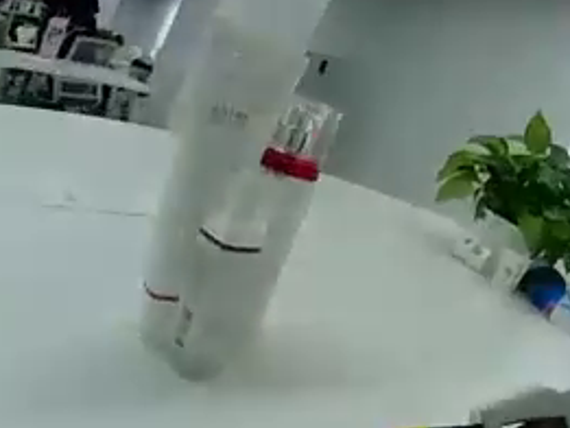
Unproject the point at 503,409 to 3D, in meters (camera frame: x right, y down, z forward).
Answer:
(0.087, 0.074, 0.157)

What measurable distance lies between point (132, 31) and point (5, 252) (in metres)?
5.540

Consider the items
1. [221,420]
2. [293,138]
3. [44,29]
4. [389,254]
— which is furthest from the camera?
[44,29]

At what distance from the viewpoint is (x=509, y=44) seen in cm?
242.6

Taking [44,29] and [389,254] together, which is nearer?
[389,254]

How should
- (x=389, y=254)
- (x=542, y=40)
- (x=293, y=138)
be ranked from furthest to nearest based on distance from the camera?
(x=542, y=40) > (x=389, y=254) > (x=293, y=138)

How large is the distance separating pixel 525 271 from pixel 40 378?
916 millimetres

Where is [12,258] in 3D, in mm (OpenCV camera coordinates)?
(-203, 20, 301)

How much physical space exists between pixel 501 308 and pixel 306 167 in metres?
0.564

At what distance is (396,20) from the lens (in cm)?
311.2

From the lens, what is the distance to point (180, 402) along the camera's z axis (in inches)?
8.94

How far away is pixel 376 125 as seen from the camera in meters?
3.068

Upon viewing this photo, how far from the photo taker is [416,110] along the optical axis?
2855mm

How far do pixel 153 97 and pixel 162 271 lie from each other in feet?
9.457

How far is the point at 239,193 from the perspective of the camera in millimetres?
245

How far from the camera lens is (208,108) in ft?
0.785

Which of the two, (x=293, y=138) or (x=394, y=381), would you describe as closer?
(x=293, y=138)

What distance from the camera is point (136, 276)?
1.136 feet

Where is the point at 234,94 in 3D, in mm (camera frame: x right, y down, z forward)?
(-27, -64, 239)

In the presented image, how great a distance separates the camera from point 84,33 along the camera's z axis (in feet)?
9.730

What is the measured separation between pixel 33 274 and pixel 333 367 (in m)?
0.229

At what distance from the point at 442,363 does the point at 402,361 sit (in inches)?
2.09

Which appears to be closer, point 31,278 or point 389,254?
point 31,278
